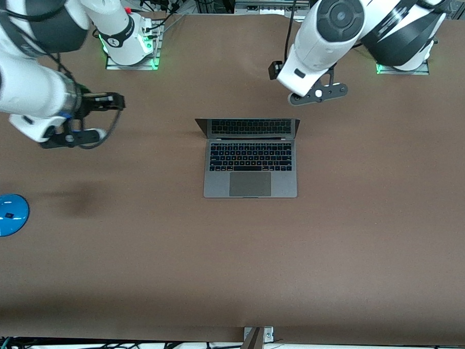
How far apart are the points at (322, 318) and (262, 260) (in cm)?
24.2
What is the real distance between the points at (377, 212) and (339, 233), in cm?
14.5
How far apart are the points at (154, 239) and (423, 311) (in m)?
0.842
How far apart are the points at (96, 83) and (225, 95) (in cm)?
48.1
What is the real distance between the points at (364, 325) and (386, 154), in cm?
55.5
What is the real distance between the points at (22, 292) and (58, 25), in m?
0.870
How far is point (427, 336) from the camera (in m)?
0.962
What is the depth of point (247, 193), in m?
1.090
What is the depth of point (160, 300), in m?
0.987
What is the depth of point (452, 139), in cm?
116.1
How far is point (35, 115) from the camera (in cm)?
55.9
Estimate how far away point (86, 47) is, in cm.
127.9
